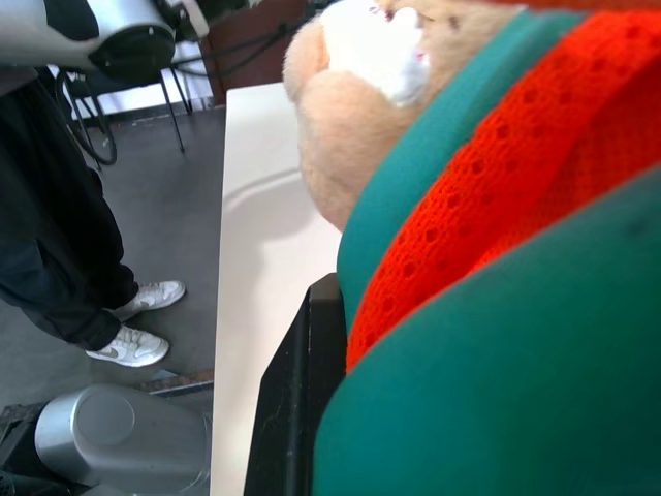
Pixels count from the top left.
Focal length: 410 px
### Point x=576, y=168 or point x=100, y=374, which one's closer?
point x=576, y=168

